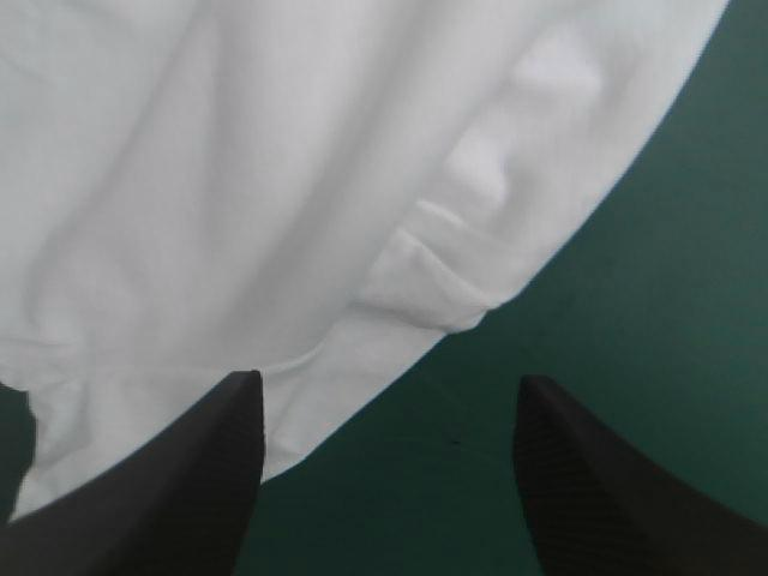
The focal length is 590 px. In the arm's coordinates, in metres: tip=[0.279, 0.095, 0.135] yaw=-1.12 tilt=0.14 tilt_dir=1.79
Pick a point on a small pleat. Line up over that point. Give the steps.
Small pleat: at (438, 282)
Going straight down, the gripper lands at: (411, 316)
Error right in the image: about 0.007 m
Error up in the image: about 0.013 m
Image right, in the arm's axes = (cos(yaw), sin(yaw)) = (cos(-1.12), sin(-1.12)) = (0.436, -0.900)
Image up, in the arm's axes = (-sin(yaw), cos(yaw)) = (0.900, 0.436)
Move = error right * image right + error up * image up = 0.007 * (0.436, -0.900) + 0.013 * (0.900, 0.436) = (0.015, -0.001) m
New position = tip + move = (0.279, 0.095) + (0.015, -0.001) = (0.294, 0.094) m
Length of the move = sqrt(0.015^2 + (-0.001)^2) = 0.015 m
Lined up already (within 0.02 m)? 0.015 < 0.02, so yes
